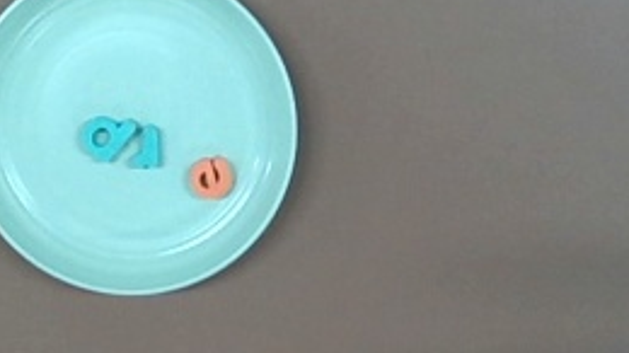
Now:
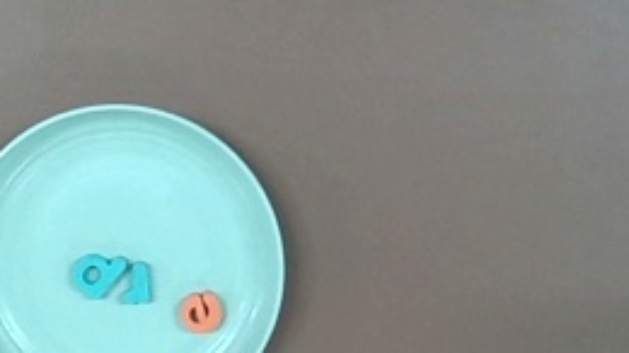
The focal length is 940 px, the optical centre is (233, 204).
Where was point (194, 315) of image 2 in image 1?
[204, 180]
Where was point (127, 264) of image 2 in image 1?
[136, 127]
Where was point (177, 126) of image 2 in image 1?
out of view
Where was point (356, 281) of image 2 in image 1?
[369, 150]
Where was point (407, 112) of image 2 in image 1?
out of view
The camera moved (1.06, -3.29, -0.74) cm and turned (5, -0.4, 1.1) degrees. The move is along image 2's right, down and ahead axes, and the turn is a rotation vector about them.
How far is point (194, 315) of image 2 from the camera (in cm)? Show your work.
Match in image 1: (204, 180)
Lens distortion: small
With the camera's turn undone = (204, 180) rotated by (-5, 0.4, -1.1) degrees = (211, 263)
Parallax in y = 263 - 315 = -52 px
Pixels from centre = 263 - 204 = 59 px
Depth = (focal length * move down - pixels from centre * move ahead) / parallax = (940 * (-3.29) - 59 * (-0.74)) / (-52) = (-3092.6 - (-43.66)) / (-52) = -3048.94 / (-52) = 58.6 cm
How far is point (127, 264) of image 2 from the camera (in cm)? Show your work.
Match in image 1: (136, 127)
Lens distortion: small
With the camera's turn undone = (136, 127) rotated by (-5, 0.4, -1.1) degrees = (142, 211)
Parallax in y = 211 - 264 = -53 px
Pixels from centre = 211 - 204 = 7 px
Depth = (focal length * move down - pixels from centre * move ahead) / parallax = (940 * (-3.29) - 7 * (-0.74)) / (-53) = (-3092.6 - (-5.18)) / (-53) = -3087.42 / (-53) = 58.3 cm
